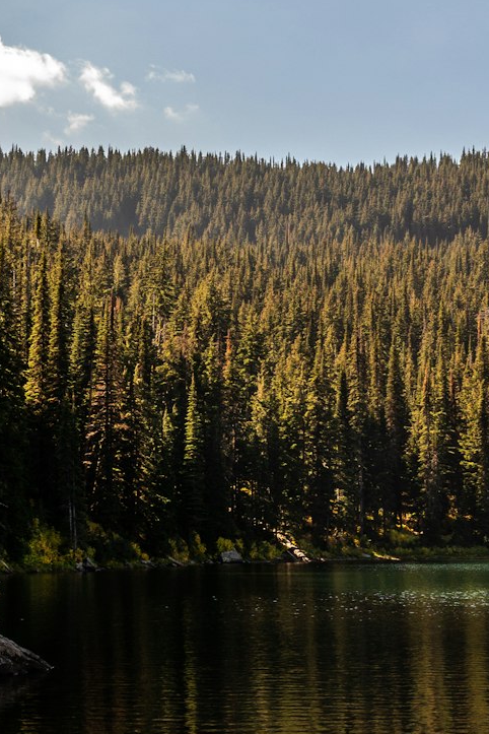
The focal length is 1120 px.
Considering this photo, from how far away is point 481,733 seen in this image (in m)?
27.9

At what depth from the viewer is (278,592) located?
238 feet

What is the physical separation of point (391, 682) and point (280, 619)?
63.3 ft

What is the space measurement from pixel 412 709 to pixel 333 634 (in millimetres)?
17836

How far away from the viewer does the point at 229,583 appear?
80403 mm

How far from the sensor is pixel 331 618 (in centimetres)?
5535

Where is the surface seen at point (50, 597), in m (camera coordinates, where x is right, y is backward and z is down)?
(-10.82, -62.36, 12.74)

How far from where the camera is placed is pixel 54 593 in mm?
65404

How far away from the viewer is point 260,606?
61364mm

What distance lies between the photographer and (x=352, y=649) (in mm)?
43568

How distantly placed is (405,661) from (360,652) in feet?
8.93

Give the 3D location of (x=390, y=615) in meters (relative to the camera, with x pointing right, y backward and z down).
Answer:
(7.25, -57.31, 12.41)

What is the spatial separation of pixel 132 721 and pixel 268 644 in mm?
16775

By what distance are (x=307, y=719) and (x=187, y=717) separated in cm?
309

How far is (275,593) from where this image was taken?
71592mm

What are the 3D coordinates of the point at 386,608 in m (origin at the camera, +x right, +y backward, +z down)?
(7.56, -61.43, 12.93)

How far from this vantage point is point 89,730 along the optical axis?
89.0 feet

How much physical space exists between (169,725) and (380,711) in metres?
6.05
